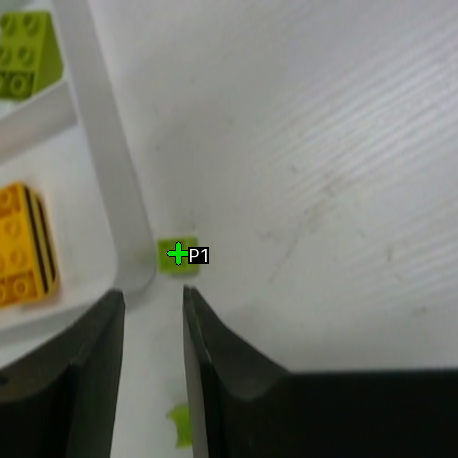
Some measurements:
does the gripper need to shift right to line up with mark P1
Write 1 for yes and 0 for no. 1
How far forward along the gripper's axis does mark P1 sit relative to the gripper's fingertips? Roughly 4.2cm
